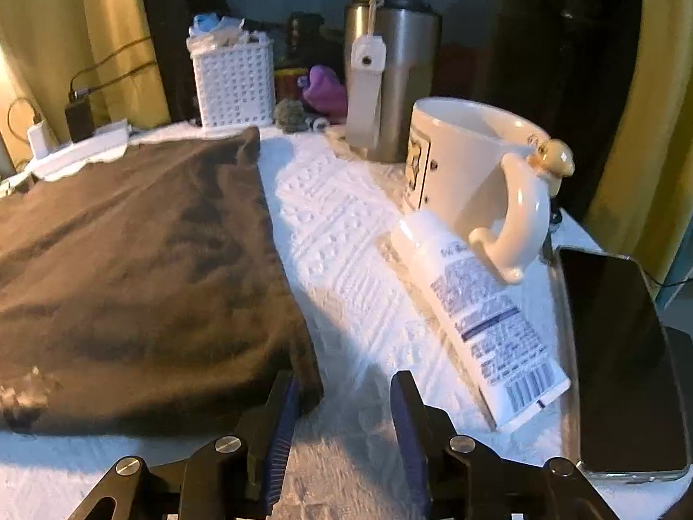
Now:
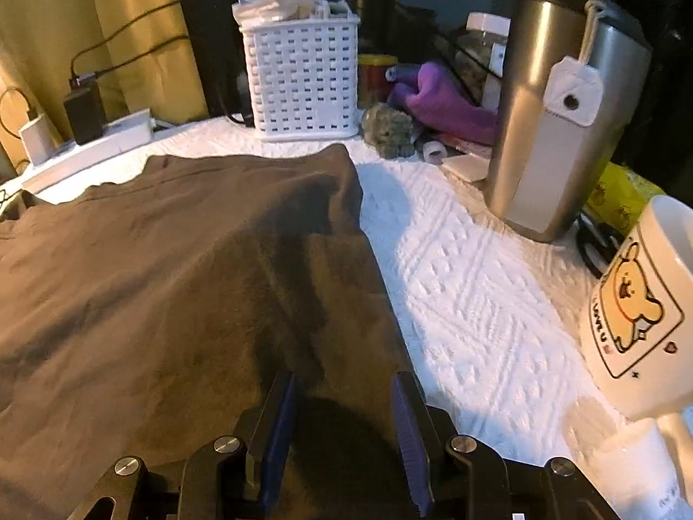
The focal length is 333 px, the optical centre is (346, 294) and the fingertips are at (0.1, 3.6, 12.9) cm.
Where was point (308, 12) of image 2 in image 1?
[233, 41]
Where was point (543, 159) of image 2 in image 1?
[360, 100]
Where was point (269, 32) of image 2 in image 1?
[209, 57]
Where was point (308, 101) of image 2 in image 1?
[236, 102]
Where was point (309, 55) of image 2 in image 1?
[235, 70]
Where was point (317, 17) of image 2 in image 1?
[239, 44]
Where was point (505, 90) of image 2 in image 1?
[345, 69]
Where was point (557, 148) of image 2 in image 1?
[366, 90]
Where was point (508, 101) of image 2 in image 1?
[345, 75]
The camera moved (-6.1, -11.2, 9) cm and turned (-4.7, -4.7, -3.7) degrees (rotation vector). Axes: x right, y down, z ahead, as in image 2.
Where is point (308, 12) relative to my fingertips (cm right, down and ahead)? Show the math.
Match in image 1: (233, 41)
Lens distortion: too large to triangulate
Depth ~ 19.1 cm
Right of the camera ~ -3.0 cm
Down from the camera ~ -22.2 cm
Offset = (right, down, depth) - fingertips = (-3.0, -22.2, 19.1) - (0.1, 3.6, 12.9) = (-3.1, -25.8, 6.2) cm
Is that point where the fingertips would close? no
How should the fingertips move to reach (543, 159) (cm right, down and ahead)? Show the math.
Match in image 1: (360, 100)
Lens distortion: too large to triangulate
Depth ~ 14.3 cm
Right of the camera ~ 10.4 cm
Down from the camera ~ -7.1 cm
Offset = (right, down, depth) - fingertips = (10.4, -7.1, 14.3) - (0.1, 3.6, 12.9) = (10.3, -10.7, 1.4) cm
Is that point where the fingertips would close? no
